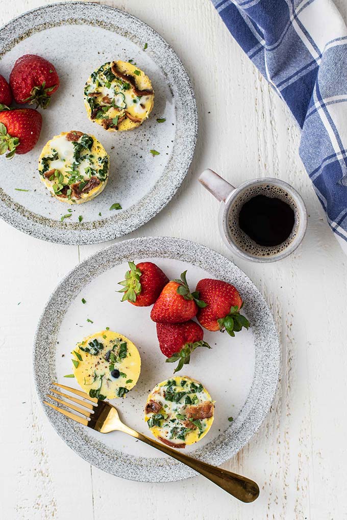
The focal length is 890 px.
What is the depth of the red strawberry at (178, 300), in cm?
72.3
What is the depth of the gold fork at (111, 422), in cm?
74.7
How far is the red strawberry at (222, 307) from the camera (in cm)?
72.8
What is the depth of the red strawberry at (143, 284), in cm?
73.5
